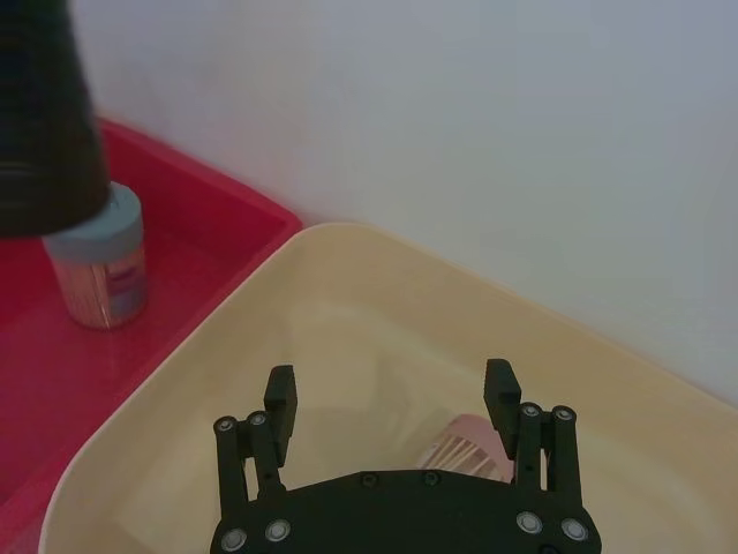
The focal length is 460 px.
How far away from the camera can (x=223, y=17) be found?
10.10 inches

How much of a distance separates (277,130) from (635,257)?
0.23m

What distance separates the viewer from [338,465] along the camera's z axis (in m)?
0.27

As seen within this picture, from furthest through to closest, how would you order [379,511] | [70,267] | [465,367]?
[465,367] > [70,267] > [379,511]

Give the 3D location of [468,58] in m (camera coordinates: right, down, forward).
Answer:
(0.048, -0.109, 0.224)

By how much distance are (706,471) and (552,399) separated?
105mm

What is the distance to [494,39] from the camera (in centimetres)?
21.5

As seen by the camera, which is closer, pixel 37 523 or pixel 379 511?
pixel 379 511

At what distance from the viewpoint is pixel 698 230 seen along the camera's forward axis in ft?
0.75

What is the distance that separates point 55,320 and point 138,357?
5.5 cm

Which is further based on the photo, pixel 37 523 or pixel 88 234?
pixel 88 234

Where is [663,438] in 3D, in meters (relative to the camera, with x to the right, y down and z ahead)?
(0.196, 0.108, 0.300)

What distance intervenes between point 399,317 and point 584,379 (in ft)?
0.43

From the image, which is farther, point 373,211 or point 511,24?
point 373,211

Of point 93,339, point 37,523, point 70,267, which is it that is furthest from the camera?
point 93,339

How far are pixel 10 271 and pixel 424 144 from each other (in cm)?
26.8

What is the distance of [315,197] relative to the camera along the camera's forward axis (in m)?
0.31

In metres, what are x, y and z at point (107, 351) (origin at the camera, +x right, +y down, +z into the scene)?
(-0.157, 0.044, 0.267)

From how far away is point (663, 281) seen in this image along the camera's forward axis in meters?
0.25

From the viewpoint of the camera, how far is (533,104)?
0.739 feet

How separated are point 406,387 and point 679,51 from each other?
0.23 m

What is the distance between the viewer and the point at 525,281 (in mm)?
286

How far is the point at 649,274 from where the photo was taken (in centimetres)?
25.3
